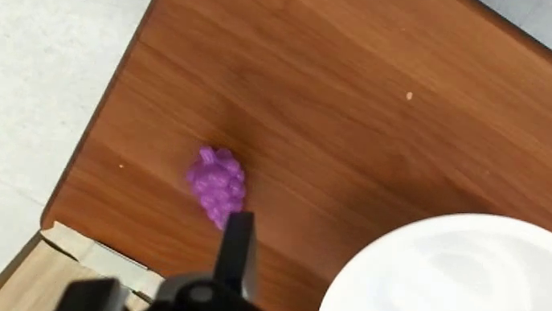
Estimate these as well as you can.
camera depth of the white dish @ (463, 286) (m): 0.467
camera depth of the worktop @ (364, 65) (m): 0.418
camera depth of the point at (7, 5) (m): 1.208
camera depth of the plastic grape @ (218, 185) (m): 0.424
camera depth of the point at (443, 90) (m): 0.417
camera depth of the point at (75, 295) (m): 0.113
the point at (511, 292) z distance from camera (m): 0.456
Euclidean distance the white dish @ (463, 286) to the worktop @ (364, 65) (m): 0.198
